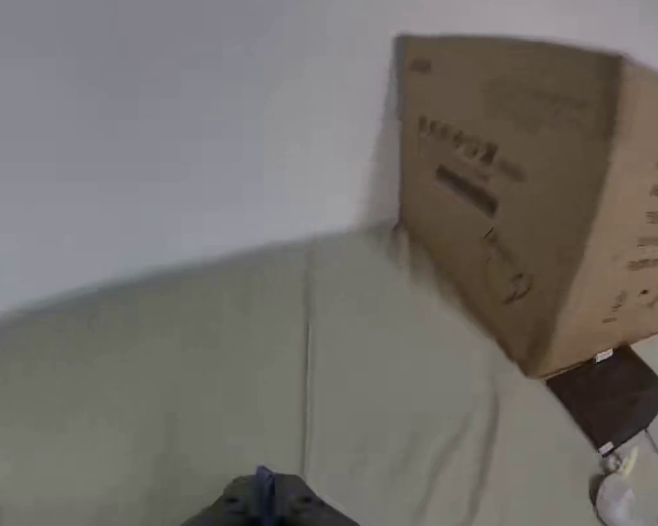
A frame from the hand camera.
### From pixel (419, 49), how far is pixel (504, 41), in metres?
0.282

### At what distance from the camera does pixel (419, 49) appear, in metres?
0.729

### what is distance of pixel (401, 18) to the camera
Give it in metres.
0.779

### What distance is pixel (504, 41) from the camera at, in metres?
0.485

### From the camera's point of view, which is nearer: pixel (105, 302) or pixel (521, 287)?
pixel (521, 287)

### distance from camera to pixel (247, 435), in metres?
0.494

